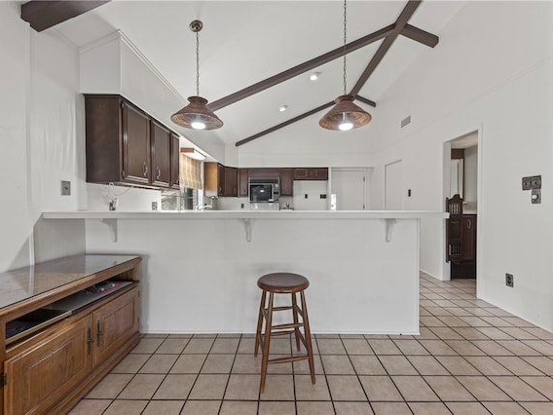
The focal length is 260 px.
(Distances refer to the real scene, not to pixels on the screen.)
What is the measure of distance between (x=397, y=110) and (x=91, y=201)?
514 centimetres

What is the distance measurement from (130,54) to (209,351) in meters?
2.55

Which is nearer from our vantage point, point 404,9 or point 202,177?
point 404,9

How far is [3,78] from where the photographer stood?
1557 mm

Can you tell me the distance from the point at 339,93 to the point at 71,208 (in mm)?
5003

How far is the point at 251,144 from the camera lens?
6.35m

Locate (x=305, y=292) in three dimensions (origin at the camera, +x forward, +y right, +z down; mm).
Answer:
(2238, 252, 744)

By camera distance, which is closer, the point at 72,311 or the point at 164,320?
the point at 72,311

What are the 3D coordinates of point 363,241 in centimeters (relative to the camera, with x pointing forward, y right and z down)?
(221, 75, 29)

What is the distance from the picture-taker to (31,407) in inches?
46.3

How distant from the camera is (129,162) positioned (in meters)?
2.19

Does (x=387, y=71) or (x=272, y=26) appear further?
(x=387, y=71)

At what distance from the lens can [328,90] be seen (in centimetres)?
499

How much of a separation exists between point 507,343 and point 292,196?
4831mm

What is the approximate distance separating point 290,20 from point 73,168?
2379 millimetres

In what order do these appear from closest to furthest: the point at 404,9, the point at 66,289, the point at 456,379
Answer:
the point at 66,289, the point at 456,379, the point at 404,9

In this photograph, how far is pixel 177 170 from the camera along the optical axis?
3.22 metres

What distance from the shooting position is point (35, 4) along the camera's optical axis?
1648 mm

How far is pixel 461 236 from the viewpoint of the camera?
12.1 feet

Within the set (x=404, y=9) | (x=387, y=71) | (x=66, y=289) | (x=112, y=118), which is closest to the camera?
(x=66, y=289)

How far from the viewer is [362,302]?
222 cm

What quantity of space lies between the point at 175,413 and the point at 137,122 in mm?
2228

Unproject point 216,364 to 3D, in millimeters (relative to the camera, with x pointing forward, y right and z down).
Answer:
(1786, -416, 1093)
